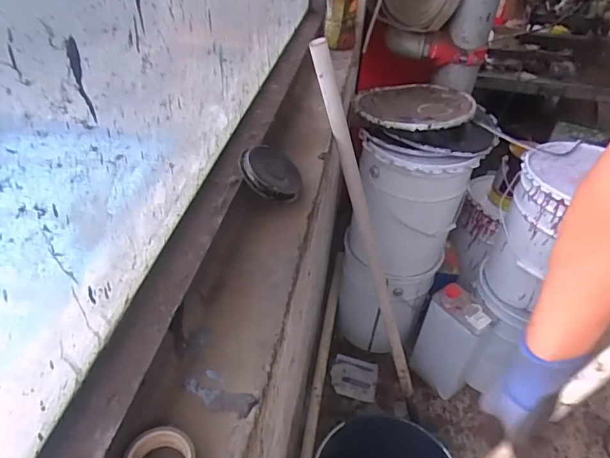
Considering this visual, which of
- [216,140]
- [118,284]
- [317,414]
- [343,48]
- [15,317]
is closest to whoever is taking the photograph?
[15,317]

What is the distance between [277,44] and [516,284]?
32.91 inches

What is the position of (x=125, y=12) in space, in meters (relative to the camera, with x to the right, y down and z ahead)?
(-0.122, -0.146, 0.320)

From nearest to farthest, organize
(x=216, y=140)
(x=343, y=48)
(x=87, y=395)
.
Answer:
(x=87, y=395), (x=216, y=140), (x=343, y=48)

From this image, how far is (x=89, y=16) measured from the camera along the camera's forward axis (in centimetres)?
28.1

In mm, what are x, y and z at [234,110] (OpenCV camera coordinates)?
(-91, -154, 613)

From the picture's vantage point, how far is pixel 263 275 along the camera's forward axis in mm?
498

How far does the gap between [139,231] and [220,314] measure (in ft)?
0.370

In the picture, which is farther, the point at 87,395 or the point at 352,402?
the point at 352,402

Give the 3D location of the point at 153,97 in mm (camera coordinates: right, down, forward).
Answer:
(-123, -106, 382)

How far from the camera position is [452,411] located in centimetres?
139.5

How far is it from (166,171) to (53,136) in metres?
0.166

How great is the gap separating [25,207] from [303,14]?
874 millimetres

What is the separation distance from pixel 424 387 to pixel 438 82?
2.906 ft

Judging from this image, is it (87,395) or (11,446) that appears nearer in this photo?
(11,446)

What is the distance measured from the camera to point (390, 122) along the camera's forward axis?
3.594ft

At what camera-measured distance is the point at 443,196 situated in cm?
114.2

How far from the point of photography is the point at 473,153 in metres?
1.084

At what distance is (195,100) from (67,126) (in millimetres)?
208

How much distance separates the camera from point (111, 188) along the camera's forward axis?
1.119 ft

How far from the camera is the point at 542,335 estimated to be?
1.652 feet

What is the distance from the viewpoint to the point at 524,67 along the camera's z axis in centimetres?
202.3

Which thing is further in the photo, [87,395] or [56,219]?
[87,395]
